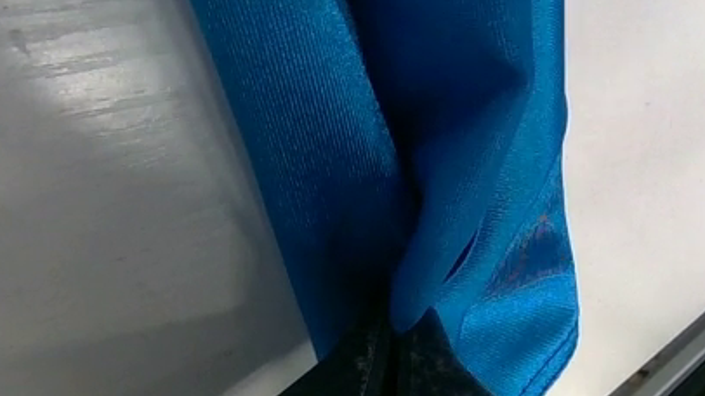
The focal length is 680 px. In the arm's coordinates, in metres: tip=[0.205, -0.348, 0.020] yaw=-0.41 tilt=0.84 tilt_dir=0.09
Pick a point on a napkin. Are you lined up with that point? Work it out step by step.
Napkin: at (440, 44)
Going straight down, the gripper lands at: (360, 291)
Offset right in the image: about 0.010 m
Offset up in the image: about 0.058 m
Image right, in the arm's axes = (cos(yaw), sin(yaw)) = (cos(-0.41), sin(-0.41)) = (0.917, -0.399)
Image up, in the arm's axes = (-sin(yaw), cos(yaw)) = (0.399, 0.917)
Move = offset right * image right + offset up * image up = 0.010 * (0.917, -0.399) + 0.058 * (0.399, 0.917) = (0.032, 0.049) m
Goal = tip + move = (0.205, -0.348) + (0.032, 0.049) = (0.237, -0.299) m
Distance to move = sqrt(0.032^2 + 0.049^2) = 0.059 m
Lined up (within 0.02 m)? 0.059 >= 0.02, so no
